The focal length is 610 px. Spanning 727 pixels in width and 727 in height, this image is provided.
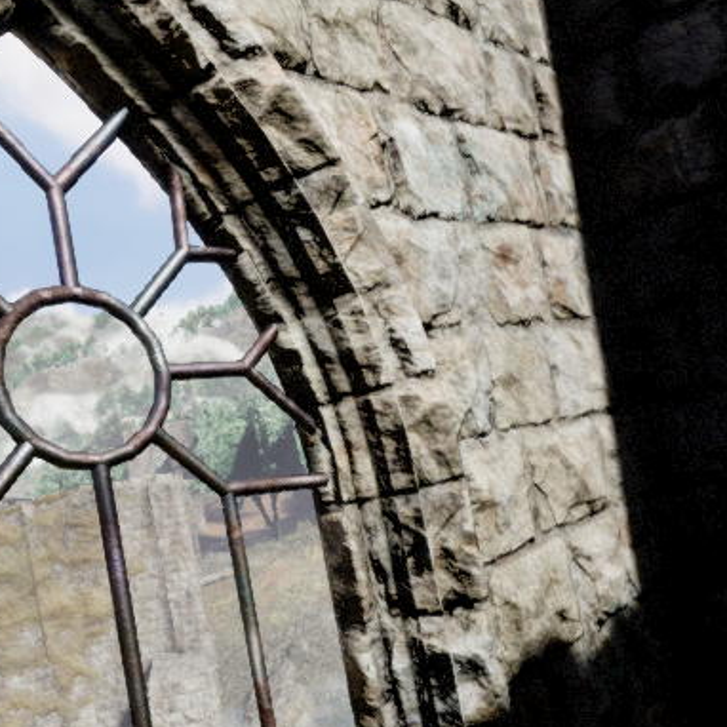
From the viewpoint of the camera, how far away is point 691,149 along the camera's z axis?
118 inches

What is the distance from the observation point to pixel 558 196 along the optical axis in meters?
3.05

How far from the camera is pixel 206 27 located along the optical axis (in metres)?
1.73

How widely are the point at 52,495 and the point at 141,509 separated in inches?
138

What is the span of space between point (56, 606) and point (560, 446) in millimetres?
24270

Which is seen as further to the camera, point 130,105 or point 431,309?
point 431,309

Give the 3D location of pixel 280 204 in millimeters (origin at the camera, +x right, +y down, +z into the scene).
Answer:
(-254, -460, 1852)

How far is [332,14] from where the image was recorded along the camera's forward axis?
219cm

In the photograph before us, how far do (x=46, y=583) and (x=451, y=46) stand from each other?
24.5 m

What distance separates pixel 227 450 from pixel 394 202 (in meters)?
40.7

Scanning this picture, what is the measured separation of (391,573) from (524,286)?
135cm

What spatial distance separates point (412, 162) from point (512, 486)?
1.22m

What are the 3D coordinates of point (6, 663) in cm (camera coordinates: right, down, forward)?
(-1360, 1146, 2050)

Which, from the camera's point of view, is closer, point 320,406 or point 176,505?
point 320,406

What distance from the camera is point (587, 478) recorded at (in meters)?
2.66

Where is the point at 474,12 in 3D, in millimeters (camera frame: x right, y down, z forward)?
(444, -1466, 2879)

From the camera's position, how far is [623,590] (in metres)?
2.66

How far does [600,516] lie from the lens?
8.75 ft

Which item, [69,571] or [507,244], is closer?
[507,244]

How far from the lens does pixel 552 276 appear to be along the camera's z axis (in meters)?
2.84

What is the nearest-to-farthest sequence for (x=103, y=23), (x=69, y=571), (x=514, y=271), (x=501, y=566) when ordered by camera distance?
(x=103, y=23)
(x=501, y=566)
(x=514, y=271)
(x=69, y=571)

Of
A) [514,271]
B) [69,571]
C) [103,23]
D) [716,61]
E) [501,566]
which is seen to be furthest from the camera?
[69,571]

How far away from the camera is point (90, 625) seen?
21688 mm
